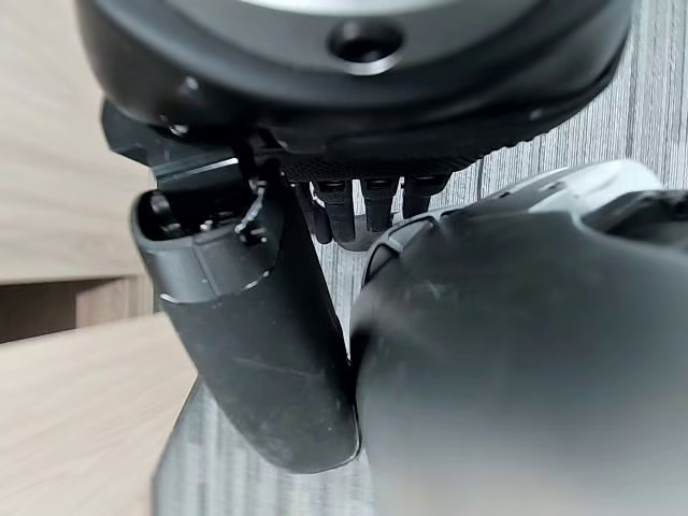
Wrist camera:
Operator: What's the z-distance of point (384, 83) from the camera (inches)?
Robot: About 1.7 in.
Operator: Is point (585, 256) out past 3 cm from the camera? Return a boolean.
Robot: True
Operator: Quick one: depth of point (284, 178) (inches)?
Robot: About 2.4 in.
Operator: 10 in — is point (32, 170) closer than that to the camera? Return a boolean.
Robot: False
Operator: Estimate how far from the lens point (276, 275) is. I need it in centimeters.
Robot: About 6.3 cm.
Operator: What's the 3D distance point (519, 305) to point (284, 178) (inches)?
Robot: About 2.1 in.
